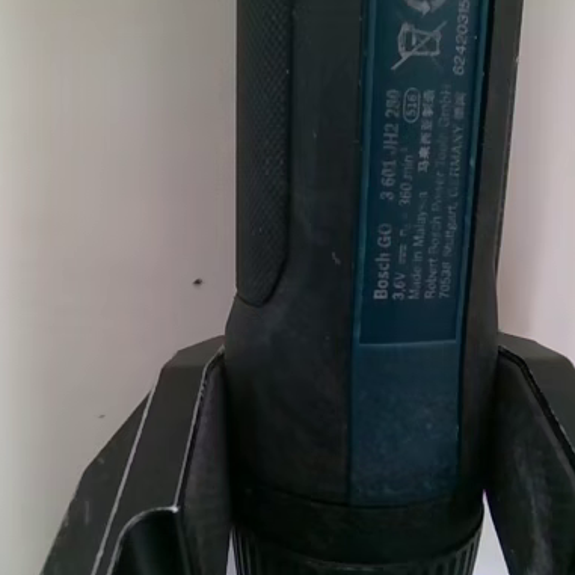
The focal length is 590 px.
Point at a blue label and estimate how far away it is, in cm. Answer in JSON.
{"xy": [426, 18], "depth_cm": 6.0}
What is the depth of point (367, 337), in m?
0.07
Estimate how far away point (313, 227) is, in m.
0.07
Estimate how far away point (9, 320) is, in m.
0.12
